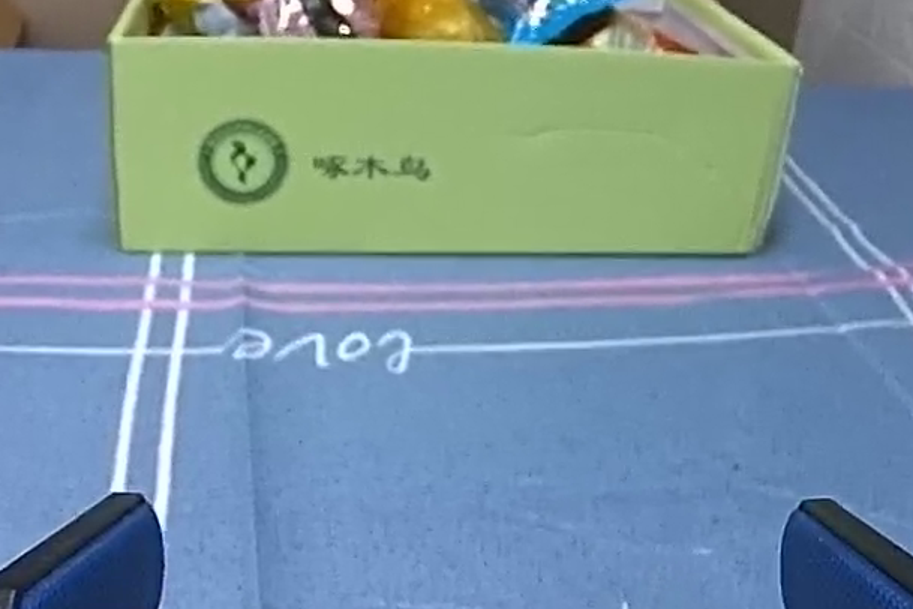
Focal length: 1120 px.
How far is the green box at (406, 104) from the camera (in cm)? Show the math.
Actual size ~ 27.7 cm
Edge pixels: (112, 101), (792, 110)
Apparent size = sqrt((792 - 112)**2 + (110 - 101)**2) = 680 px
Depth = focal length * actual size / apparent size = 1120 * 27.7 / 680 = 45.6 cm
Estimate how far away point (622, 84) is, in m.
0.44
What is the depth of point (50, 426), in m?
0.33
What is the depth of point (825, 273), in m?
0.49
